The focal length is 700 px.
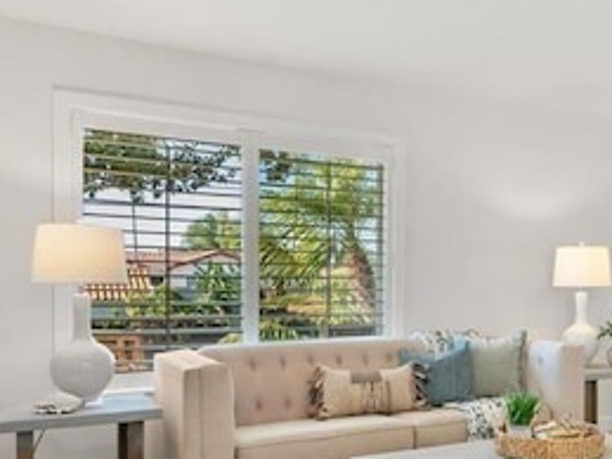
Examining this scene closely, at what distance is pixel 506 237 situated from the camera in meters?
5.04

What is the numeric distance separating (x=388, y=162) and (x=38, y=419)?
259cm

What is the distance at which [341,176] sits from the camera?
15.3 ft

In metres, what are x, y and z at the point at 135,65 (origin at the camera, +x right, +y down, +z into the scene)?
(-0.87, -0.87, 4.26)

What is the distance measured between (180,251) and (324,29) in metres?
1.45

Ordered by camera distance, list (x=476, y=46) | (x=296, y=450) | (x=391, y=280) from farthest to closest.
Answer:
1. (x=391, y=280)
2. (x=476, y=46)
3. (x=296, y=450)

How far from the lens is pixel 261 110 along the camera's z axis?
14.8ft

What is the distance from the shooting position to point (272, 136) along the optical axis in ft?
14.9

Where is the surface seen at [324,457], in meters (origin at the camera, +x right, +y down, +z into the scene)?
(0.10, 1.10, 3.37)

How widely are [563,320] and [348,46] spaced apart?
8.78 feet

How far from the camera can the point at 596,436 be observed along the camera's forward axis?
8.60 feet

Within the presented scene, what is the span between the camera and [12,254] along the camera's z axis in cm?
397

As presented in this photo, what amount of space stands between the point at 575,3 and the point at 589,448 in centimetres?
206

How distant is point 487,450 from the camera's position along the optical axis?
286 cm

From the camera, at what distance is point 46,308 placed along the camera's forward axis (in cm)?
400

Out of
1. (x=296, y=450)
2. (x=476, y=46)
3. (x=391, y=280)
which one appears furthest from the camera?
(x=391, y=280)

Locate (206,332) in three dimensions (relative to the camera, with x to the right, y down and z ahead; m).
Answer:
(-0.53, 0.60, 4.24)

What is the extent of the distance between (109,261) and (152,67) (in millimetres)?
1295

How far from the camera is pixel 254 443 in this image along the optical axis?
129 inches

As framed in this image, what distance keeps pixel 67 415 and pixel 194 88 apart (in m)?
1.97

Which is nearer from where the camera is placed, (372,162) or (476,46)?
(476,46)

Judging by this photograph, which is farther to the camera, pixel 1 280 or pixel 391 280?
pixel 391 280

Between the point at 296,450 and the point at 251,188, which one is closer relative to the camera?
the point at 296,450
